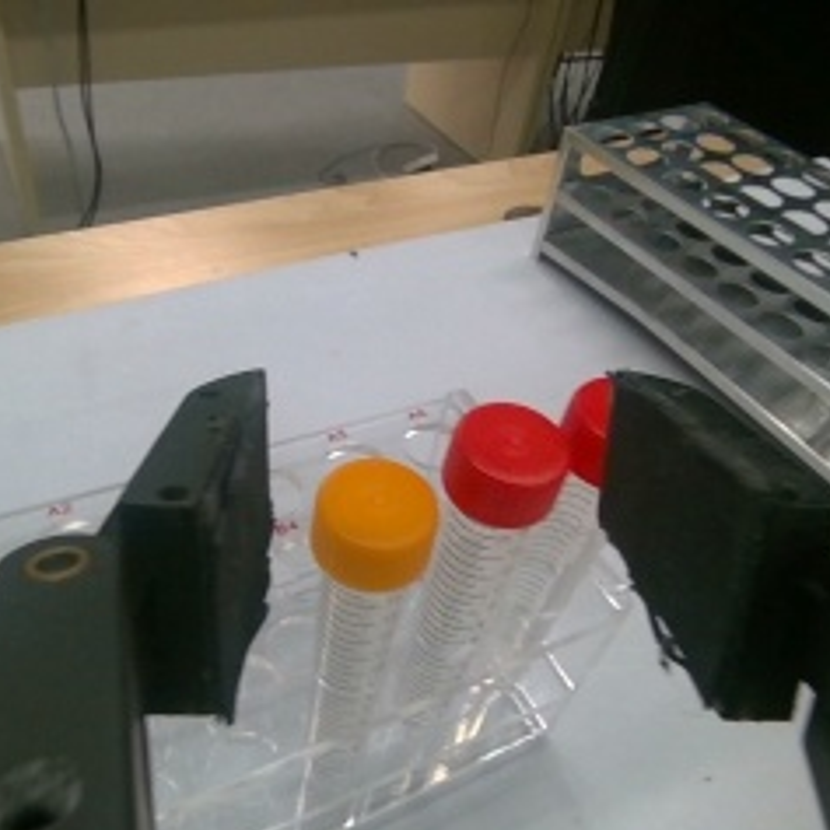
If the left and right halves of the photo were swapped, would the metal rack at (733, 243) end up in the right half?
no

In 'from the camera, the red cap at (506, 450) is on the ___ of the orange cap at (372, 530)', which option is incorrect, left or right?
left

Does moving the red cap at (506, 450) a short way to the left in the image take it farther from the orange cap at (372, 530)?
no

